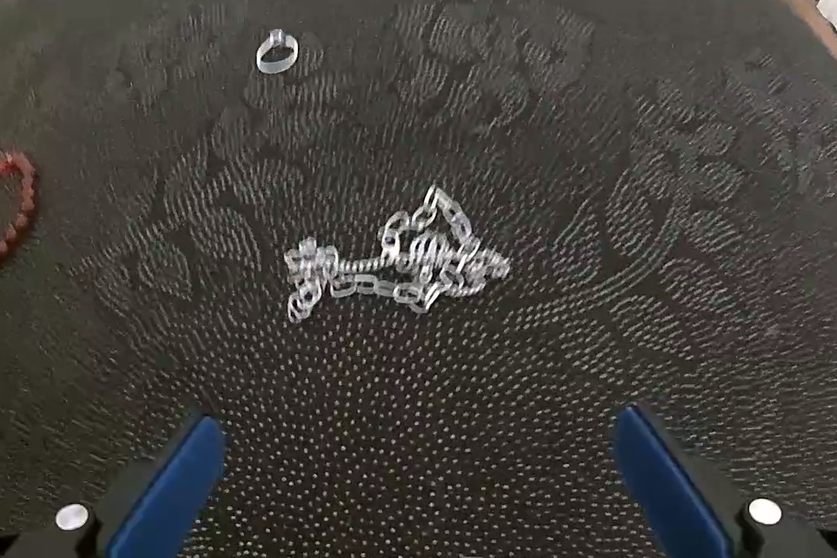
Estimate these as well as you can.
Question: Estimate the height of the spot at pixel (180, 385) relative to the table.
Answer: 0 mm

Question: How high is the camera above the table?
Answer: 136 mm

